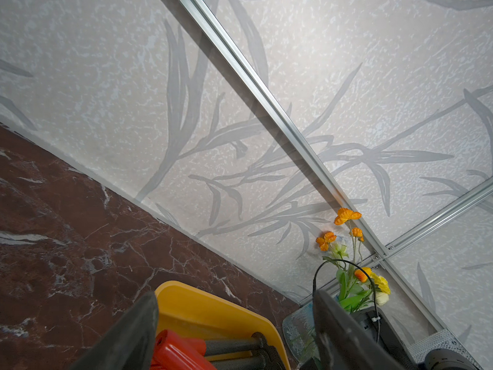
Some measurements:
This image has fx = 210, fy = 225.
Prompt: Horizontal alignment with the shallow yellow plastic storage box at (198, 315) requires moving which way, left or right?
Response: Left

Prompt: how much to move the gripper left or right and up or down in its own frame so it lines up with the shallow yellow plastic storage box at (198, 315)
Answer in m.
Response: 0.073 metres to the left, 0.317 metres down

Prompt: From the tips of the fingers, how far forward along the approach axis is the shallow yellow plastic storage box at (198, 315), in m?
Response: 0.196 metres

